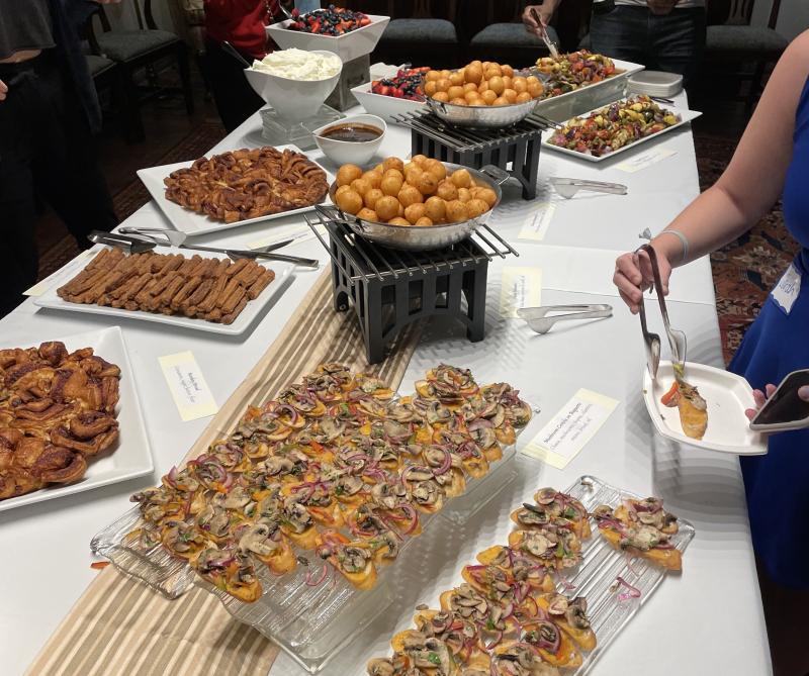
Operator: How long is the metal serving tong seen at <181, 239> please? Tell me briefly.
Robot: Looks like 45 cm.
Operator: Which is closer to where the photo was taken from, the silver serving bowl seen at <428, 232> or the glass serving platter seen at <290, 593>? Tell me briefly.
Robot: Looks like the glass serving platter.
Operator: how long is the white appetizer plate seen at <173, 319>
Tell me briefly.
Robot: It's 44 cm long.
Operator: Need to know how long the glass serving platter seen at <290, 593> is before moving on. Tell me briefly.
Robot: Maybe 53 cm.
